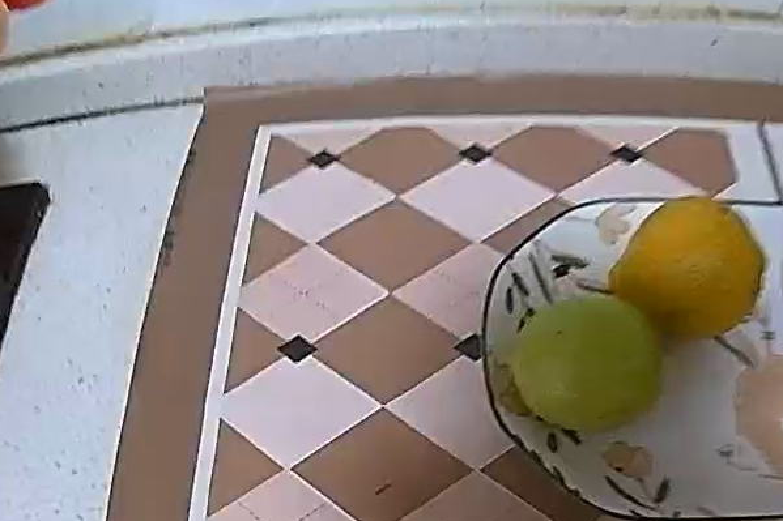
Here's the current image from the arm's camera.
Imagine wiping the image blank with a sideways stroke beginning at the right border. Does the green fruit at 586,361 vanish ahead of the centre point?
Answer: Yes.
Suppose you tipped the photo onto its side so its top edge faced right. Which of the green fruit at 586,361 or the yellow fruit at 688,267 would sit nearer the right edge?
Answer: The yellow fruit.
